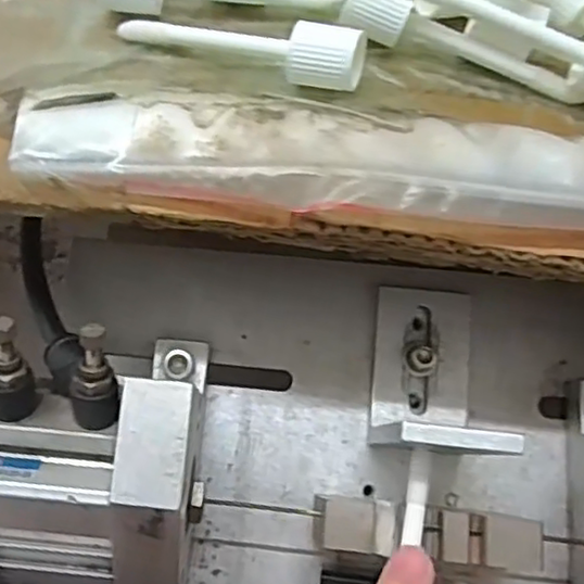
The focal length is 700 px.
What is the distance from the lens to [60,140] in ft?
0.653

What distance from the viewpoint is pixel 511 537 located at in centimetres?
26.2

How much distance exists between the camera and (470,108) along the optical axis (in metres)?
0.230

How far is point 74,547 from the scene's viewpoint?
8.12 inches

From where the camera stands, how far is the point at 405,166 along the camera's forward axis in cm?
19.5

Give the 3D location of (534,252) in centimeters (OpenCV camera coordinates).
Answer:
(6.7, -1.1, 20.2)

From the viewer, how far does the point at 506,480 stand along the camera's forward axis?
0.879 ft

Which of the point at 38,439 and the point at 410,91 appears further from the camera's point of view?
the point at 410,91

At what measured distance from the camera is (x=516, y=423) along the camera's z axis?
27.3 cm

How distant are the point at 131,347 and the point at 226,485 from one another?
0.208ft

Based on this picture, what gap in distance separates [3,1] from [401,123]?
0.493 feet

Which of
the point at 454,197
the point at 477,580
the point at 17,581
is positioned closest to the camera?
the point at 454,197

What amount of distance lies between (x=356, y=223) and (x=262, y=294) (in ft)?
0.283

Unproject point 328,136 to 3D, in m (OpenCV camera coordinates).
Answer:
(0.010, -0.044, 0.198)

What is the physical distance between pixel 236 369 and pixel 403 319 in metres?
0.067

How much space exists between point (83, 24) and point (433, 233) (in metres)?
0.143

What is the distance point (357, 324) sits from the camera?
0.906ft

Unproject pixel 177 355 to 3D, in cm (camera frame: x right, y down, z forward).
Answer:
(-4.1, 2.3, 25.1)

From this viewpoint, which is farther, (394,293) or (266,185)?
(394,293)

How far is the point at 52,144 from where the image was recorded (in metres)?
0.199

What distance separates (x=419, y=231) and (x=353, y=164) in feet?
0.086

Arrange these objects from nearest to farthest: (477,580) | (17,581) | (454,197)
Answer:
(454,197) < (17,581) < (477,580)

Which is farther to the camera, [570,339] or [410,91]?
[570,339]
